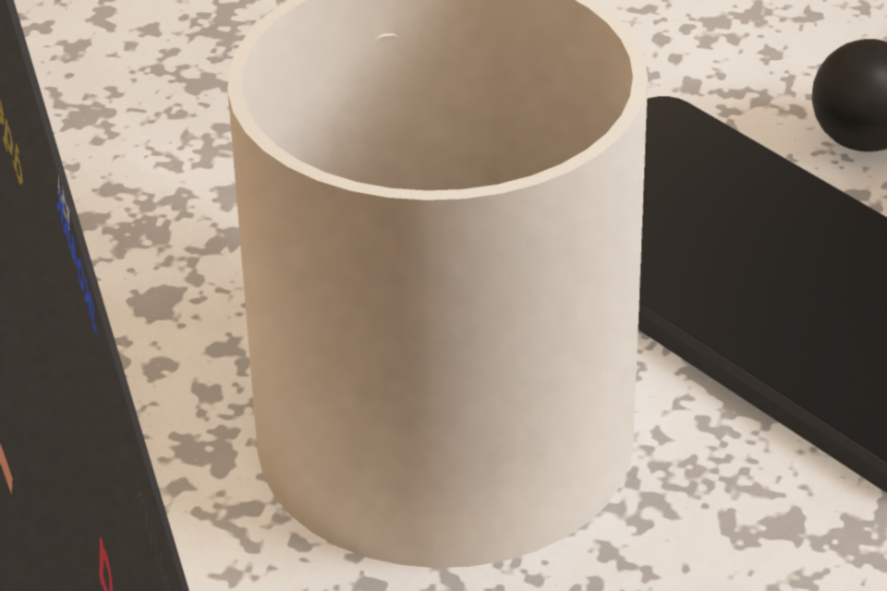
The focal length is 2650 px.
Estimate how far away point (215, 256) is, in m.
0.666
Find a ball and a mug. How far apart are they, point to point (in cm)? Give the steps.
Ball: at (854, 95), depth ≈ 67.6 cm
Mug: at (441, 304), depth ≈ 53.2 cm
Difference in the image plane ≈ 11.8 cm
Depth difference = 67.6 - 53.2 = 14.4 cm
Straight-line distance = √(difference in the image plane² + depth difference²) = √(11.8² + 14.4²) = 18.6 cm
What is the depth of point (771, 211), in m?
0.663
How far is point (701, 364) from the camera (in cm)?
62.4
